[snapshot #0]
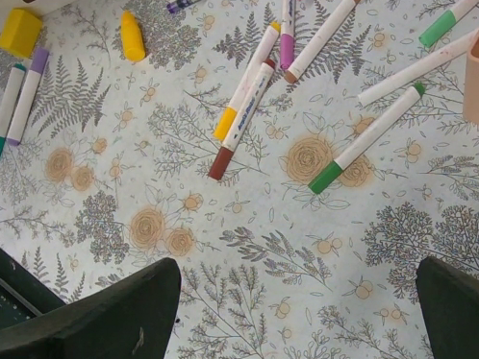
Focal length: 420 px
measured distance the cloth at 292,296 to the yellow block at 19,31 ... 46 cm.
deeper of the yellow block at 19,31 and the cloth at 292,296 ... The yellow block.
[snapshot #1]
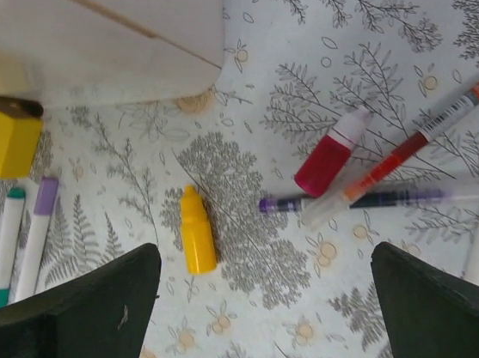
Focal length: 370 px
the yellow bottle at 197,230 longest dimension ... 6 cm.
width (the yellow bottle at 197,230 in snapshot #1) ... 2 cm.
